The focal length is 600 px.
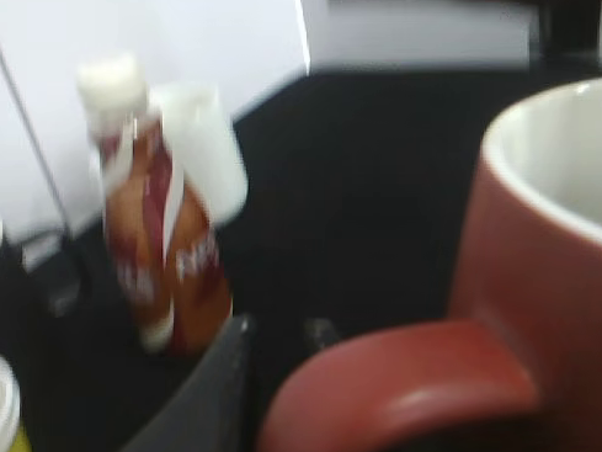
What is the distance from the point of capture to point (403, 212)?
1.428 ft

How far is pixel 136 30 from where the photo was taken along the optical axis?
20.88 inches

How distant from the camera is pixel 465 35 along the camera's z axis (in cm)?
69.2

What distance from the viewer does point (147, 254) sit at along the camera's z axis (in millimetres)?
314

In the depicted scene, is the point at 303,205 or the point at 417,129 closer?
the point at 303,205

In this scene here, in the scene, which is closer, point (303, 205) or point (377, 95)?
point (303, 205)

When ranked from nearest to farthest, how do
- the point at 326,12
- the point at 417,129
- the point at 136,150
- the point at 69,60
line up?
the point at 136,150 → the point at 69,60 → the point at 417,129 → the point at 326,12

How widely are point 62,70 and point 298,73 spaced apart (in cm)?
36.0

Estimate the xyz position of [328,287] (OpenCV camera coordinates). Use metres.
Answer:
(0.016, 0.038, 0.376)

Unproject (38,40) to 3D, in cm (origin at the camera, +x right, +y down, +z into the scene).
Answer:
(-20.1, -14.2, 44.9)

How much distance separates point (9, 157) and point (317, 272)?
249mm

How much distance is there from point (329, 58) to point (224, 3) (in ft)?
0.61

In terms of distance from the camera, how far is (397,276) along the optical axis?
1.228ft

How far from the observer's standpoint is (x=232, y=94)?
662mm

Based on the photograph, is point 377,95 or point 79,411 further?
point 377,95

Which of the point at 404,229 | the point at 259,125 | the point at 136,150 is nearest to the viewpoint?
the point at 136,150

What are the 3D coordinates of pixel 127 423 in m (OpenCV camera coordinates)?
(-0.088, 0.100, 0.309)

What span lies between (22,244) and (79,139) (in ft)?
0.58

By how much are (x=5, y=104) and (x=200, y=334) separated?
0.24 meters

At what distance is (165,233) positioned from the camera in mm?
314

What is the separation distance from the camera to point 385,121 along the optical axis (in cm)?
58.1

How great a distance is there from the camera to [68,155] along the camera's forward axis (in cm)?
48.7

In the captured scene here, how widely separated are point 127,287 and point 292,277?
10.9 cm
